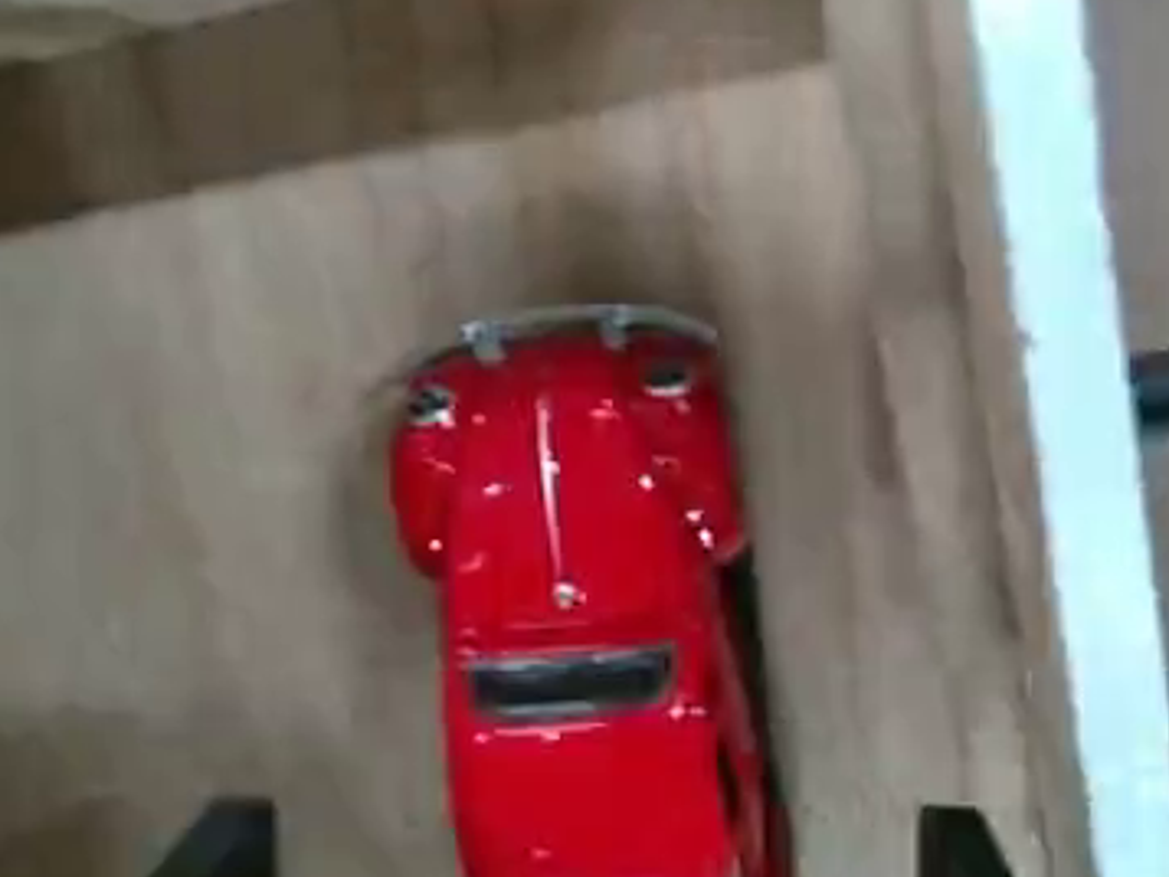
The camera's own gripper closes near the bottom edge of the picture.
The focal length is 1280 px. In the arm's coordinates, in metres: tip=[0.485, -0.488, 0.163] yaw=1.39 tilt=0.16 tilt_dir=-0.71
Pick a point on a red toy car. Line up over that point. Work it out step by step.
Red toy car: pixel (584, 688)
Where the gripper would land: (603, 838)
Gap right in the image ≈ -0.002 m
Gap up in the image ≈ 0.019 m
Image right, in the arm's axes = (cos(yaw), sin(yaw)) = (cos(1.39), sin(1.39)) = (0.180, 0.984)
Image up, in the arm's axes = (-sin(yaw), cos(yaw)) = (-0.984, 0.180)
Move = gap right × image right + gap up × image up = -0.002 × (0.180, 0.984) + 0.019 × (-0.984, 0.180) = (-0.019, 0.001) m
New position = tip + move = (0.485, -0.488) + (-0.019, 0.001) = (0.466, -0.487) m
Length of the move = √((-0.019)² + 0.001²) = 0.019 m
Lined up to begin with (within 0.02 m)? 0.019 < 0.02, so yes
